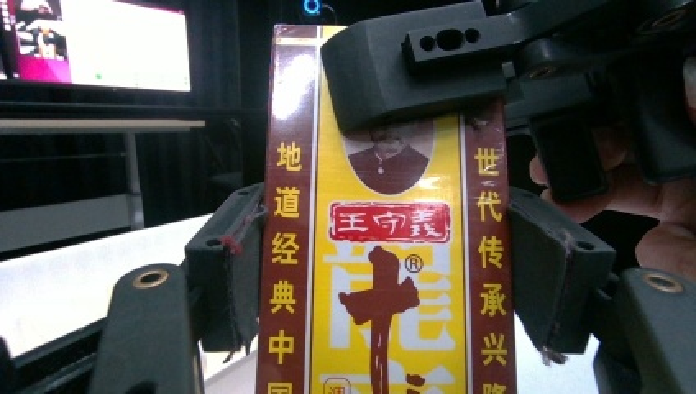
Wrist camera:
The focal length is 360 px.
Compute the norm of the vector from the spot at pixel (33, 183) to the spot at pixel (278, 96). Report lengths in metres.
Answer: 2.043 metres
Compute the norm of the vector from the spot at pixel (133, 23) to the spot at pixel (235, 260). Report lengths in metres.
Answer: 1.873 metres
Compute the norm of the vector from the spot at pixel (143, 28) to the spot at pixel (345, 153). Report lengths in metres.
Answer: 1.868 metres
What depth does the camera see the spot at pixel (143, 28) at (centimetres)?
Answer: 154.9 centimetres
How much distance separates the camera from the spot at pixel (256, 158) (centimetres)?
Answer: 148.7 centimetres
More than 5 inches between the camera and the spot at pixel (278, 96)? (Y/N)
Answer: N
